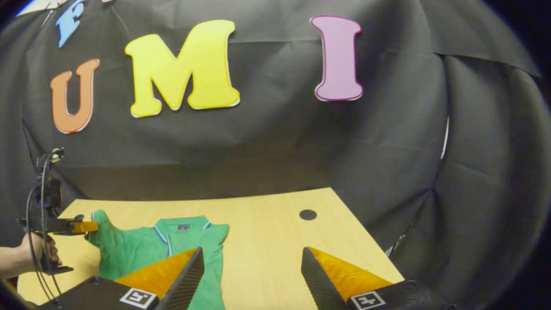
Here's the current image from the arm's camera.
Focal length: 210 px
the spot at pixel (113, 143) depth value (mm): 510
the spot at pixel (264, 99) camera range (mm): 544
estimated depth of the spot at pixel (152, 168) (mm): 565
the spot at pixel (160, 91) depth beyond the spot at pixel (141, 246) (mm): 109
range to the spot at pixel (272, 22) (mm): 474
